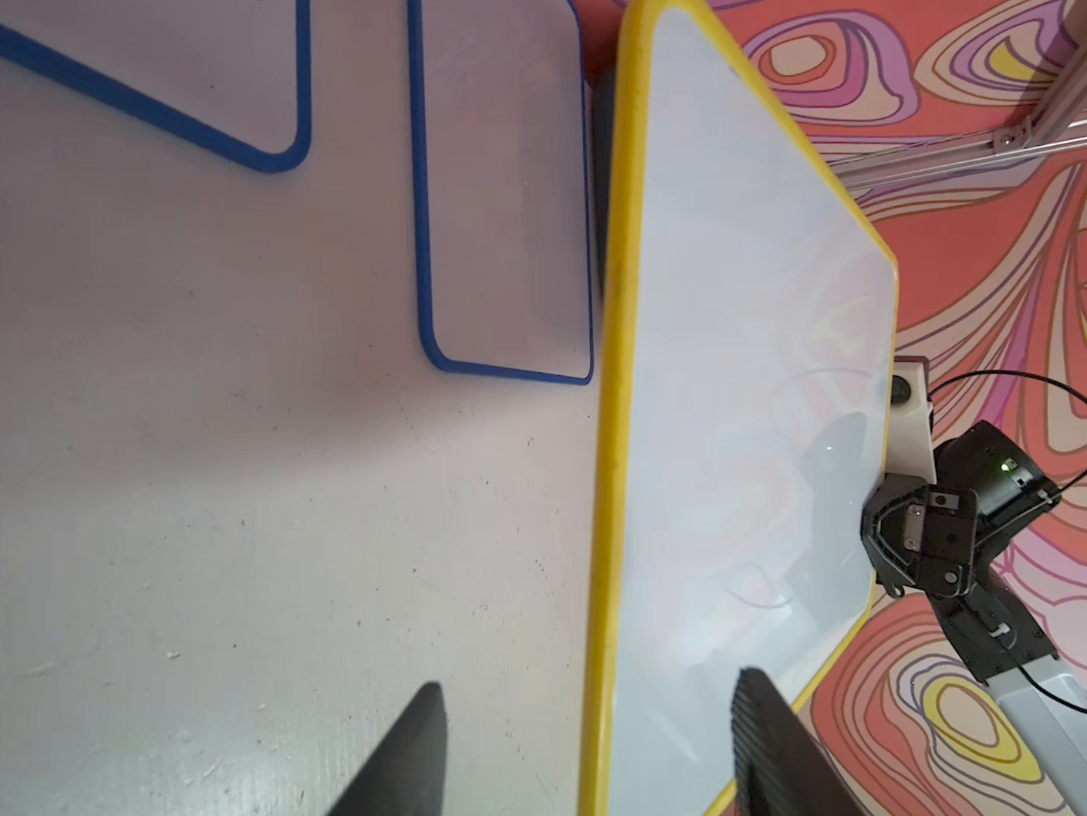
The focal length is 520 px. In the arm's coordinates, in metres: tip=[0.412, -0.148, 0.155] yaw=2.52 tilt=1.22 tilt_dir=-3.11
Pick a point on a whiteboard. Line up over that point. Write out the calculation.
Whiteboard: pixel (181, 42)
Where the gripper would land: (149, 633)
Offset right in the picture ≈ -0.010 m (as if seen from straight overhead; perspective puts the point's pixel right of the landing spot)
Offset up in the picture ≈ 0.171 m
Picture right, in the arm's axes = (cos(yaw), sin(yaw)) = (cos(2.52), sin(2.52)) = (-0.813, 0.582)
Picture up, in the arm's axes = (-sin(yaw), cos(yaw)) = (-0.582, -0.813)
Move = offset right × picture right + offset up × picture up = -0.010 × (-0.813, 0.582) + 0.171 × (-0.582, -0.813) = (-0.091, -0.145) m
Goal = tip + move = (0.412, -0.148) + (-0.091, -0.145) = (0.321, -0.293) m
Length of the move = √((-0.091)² + (-0.145)²) = 0.171 m
Lined up already (within 0.02 m)? 0.171 ≥ 0.02, so no
